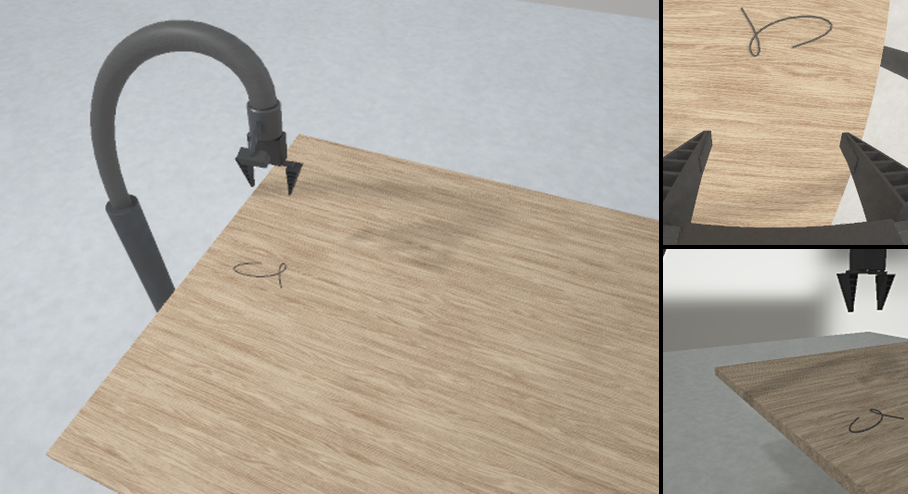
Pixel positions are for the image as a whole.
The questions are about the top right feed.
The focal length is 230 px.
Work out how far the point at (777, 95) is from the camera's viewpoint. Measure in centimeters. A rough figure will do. 37 centimeters
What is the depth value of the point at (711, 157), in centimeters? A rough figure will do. 41 centimeters
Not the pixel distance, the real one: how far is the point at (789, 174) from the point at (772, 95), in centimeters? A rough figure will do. 16 centimeters
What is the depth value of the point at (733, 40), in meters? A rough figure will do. 0.33 meters
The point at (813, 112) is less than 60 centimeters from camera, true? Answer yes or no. yes
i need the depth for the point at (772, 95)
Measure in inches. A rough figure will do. 15 inches
